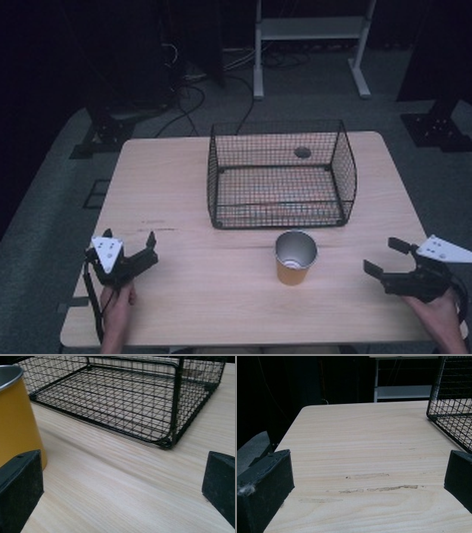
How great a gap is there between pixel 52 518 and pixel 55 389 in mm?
314

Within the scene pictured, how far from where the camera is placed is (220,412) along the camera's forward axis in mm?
295

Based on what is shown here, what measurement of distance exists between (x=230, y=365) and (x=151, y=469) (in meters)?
0.36

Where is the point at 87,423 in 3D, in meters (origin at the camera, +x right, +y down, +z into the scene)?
(-0.049, -0.034, 0.298)

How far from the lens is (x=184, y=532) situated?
16.2 cm

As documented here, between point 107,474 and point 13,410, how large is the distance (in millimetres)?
117

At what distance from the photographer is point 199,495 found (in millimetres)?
189

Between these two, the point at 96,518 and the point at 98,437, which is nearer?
the point at 96,518

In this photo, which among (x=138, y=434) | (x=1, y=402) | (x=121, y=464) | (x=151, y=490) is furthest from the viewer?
(x=138, y=434)

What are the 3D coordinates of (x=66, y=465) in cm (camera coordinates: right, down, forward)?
(-6.3, 2.7, 22.9)

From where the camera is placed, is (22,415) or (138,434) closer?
(22,415)

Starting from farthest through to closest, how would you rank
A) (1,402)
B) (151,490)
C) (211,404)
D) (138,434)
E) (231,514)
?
(211,404) > (138,434) > (151,490) > (1,402) > (231,514)

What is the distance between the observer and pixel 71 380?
0.44m

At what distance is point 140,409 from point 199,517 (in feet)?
0.62

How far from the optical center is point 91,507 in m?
0.18

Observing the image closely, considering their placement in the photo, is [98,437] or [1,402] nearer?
[1,402]

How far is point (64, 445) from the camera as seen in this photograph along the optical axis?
0.850ft

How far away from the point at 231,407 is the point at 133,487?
0.22 m

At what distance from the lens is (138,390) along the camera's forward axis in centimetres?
36.8

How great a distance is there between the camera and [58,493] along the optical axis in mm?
198

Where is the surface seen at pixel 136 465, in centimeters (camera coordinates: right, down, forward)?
(2.2, 2.5, 22.2)

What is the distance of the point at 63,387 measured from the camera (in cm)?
41.3

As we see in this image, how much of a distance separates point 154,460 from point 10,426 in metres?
0.16
